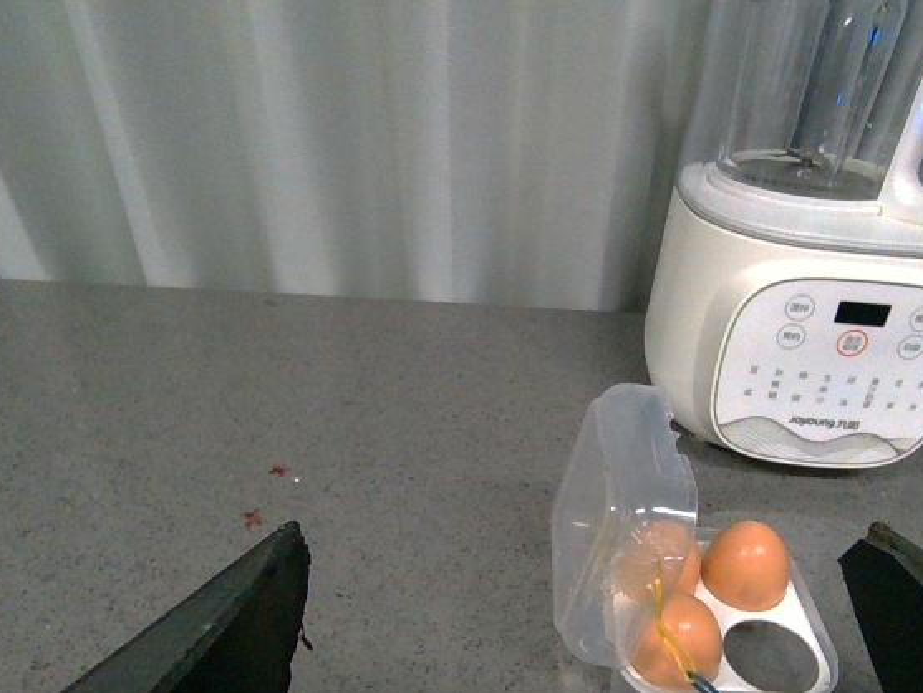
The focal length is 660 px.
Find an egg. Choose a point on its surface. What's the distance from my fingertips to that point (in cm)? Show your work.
Where the fingertips would meet: at (575, 547), depth ≈ 10.2 cm
Egg: at (744, 562), depth ≈ 32.1 cm
Ahead = object depth − fingertip depth = 32.1 − 10.2 = 21.9 cm
Right of the fingertips ≈ 10.2 cm
Down from the fingertips ≈ 5.4 cm
Straight-line distance = √(ahead² + right² + down²) = √(21.9² + 10.2² + 5.4²) = 24.8 cm
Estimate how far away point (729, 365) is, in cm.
41.6
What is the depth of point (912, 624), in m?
0.085
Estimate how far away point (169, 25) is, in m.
0.562
